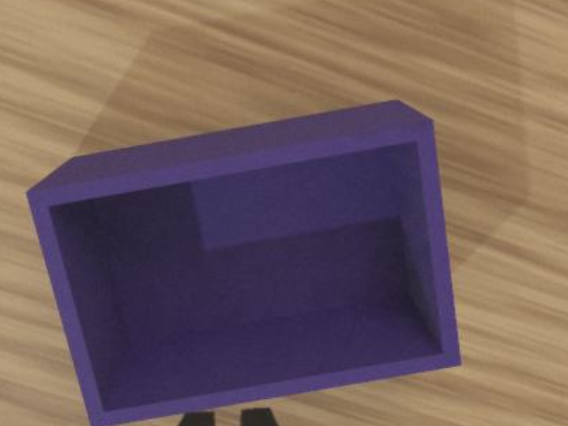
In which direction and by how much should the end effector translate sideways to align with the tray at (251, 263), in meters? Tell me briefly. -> 0.003 meters right to line up with the tray.
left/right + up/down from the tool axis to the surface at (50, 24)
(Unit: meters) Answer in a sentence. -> Shift 0.053 meters left and 0.065 meters up.
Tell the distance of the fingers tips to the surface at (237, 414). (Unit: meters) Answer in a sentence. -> It measures 0.107 meters.
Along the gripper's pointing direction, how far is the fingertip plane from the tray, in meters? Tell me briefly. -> Roughly 0.087 meters ahead of the tips.
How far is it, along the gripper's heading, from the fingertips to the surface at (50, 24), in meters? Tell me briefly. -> 0.093 meters forward.
